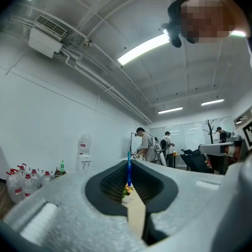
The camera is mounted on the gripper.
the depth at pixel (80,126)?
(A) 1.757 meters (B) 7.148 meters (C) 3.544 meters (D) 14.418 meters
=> A
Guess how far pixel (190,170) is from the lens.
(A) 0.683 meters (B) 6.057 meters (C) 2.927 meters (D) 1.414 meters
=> D
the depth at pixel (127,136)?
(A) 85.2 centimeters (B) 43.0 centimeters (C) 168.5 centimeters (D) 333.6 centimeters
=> D
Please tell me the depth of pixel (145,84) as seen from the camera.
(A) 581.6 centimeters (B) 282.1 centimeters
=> B
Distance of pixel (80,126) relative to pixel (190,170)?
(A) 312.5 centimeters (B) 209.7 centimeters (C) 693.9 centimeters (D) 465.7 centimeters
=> A
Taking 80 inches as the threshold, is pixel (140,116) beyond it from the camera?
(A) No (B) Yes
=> B
